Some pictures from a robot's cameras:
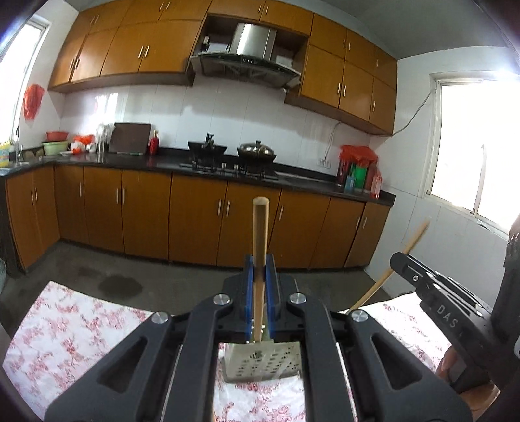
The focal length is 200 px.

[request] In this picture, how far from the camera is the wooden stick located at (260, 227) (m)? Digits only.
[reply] 0.10
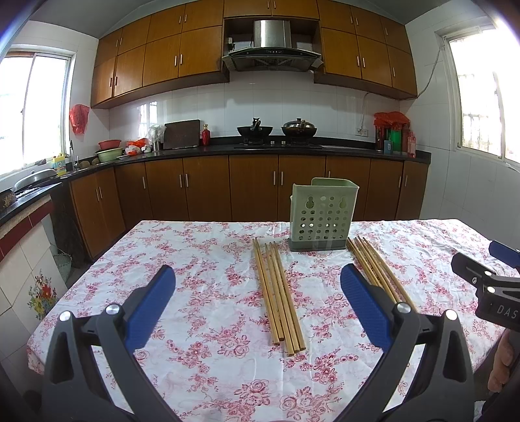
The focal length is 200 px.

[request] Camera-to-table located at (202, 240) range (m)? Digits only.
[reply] 0.45
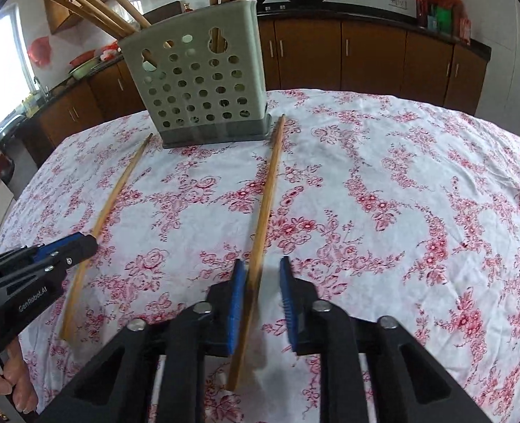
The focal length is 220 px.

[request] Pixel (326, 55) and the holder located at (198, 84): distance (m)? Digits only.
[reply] 1.21
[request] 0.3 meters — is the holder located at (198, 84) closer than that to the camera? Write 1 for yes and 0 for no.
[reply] 1
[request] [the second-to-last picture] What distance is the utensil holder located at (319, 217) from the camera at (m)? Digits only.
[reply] 0.38
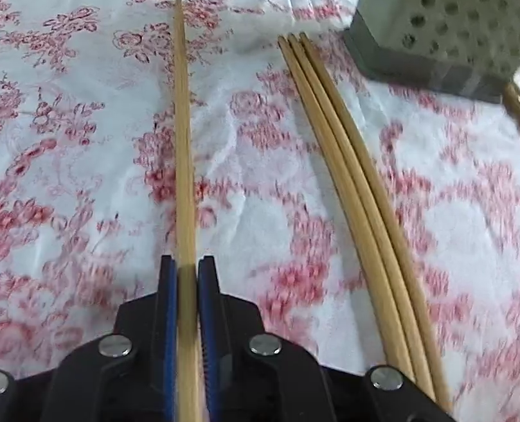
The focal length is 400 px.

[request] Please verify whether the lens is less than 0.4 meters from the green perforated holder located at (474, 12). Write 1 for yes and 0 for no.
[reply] 1
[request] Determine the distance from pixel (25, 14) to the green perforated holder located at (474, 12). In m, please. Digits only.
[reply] 0.28
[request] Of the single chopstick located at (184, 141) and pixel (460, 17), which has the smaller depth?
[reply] single chopstick located at (184, 141)
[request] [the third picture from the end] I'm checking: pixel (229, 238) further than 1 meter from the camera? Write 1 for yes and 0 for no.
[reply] 0
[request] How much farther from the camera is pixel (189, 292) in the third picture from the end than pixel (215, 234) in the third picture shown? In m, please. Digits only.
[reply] 0.14
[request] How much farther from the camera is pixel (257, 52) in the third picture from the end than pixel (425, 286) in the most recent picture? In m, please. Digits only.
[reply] 1.10
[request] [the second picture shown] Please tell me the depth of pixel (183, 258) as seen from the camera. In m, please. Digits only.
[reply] 0.38
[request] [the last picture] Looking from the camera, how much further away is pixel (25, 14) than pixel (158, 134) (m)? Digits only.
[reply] 0.03
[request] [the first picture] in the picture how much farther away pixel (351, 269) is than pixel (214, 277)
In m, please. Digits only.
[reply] 0.45
